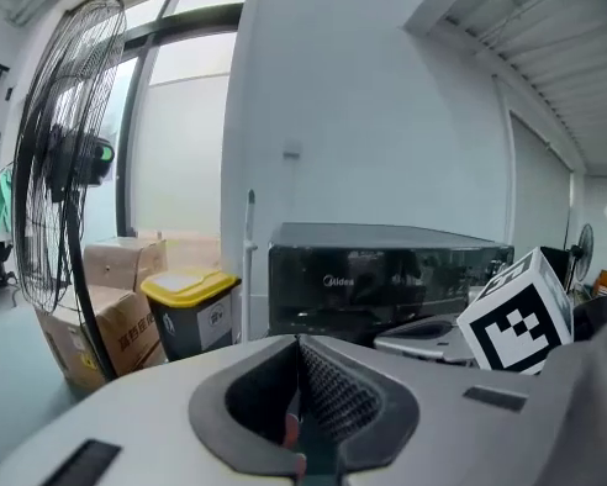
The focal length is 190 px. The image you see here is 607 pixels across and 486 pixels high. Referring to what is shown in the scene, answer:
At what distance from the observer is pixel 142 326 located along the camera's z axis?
0.834m

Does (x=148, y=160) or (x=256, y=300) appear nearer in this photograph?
(x=256, y=300)

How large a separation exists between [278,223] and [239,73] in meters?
0.967

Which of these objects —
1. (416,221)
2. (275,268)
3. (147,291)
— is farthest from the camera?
(416,221)

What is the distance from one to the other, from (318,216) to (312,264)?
31.64 inches

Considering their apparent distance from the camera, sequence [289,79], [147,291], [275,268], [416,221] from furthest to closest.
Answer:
1. [416,221]
2. [289,79]
3. [147,291]
4. [275,268]

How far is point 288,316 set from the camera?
0.955ft

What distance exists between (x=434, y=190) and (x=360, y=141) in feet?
2.041

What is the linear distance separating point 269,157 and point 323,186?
0.349 meters

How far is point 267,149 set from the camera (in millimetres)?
970

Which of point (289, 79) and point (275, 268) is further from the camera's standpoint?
point (289, 79)

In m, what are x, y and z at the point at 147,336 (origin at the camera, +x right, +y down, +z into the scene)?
(-0.959, 0.581, 0.871)

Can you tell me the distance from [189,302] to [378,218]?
1.104 meters

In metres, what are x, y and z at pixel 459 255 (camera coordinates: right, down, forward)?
(0.291, 0.024, 0.292)

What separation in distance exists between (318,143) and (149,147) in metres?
1.358

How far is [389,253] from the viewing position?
0.283 meters

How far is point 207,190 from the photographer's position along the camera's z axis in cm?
123.9

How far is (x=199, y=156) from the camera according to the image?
1.197m

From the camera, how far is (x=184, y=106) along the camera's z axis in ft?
3.688

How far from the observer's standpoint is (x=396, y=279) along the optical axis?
288 millimetres

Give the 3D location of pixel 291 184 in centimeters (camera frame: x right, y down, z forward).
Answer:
(-6.5, -33.0, 101.6)

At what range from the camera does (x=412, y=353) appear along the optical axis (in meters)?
0.167

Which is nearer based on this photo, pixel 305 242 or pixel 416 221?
pixel 305 242
